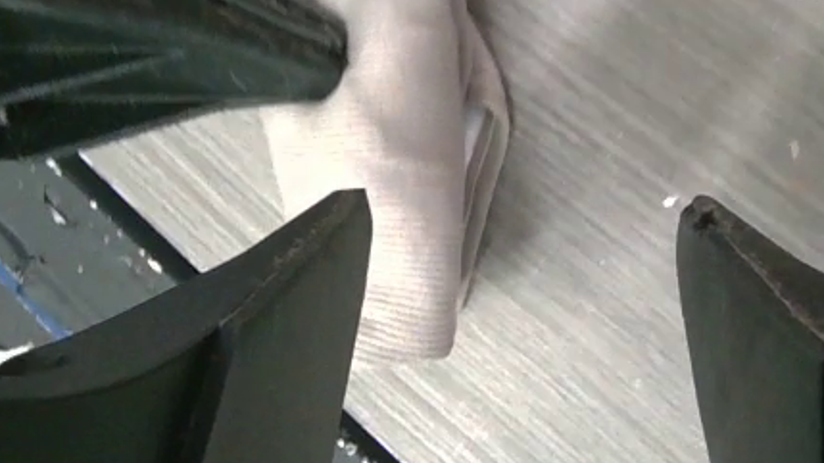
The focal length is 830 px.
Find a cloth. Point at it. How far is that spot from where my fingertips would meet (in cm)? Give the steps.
Where the fingertips would meet: at (516, 211), depth ≈ 14.9 cm
Cloth: at (404, 137), depth ≈ 18.9 cm
Ahead = object depth - fingertip depth = 18.9 - 14.9 = 4.0 cm
Right of the fingertips ≈ -2.6 cm
Down from the fingertips ≈ -1.2 cm
Total distance = sqrt(ahead^2 + right^2 + down^2) = sqrt(4.0^2 + (-2.6)^2 + (-1.2)^2) = 4.9 cm
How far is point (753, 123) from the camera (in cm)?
19.3
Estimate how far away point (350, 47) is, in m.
0.19
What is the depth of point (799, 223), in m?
0.19
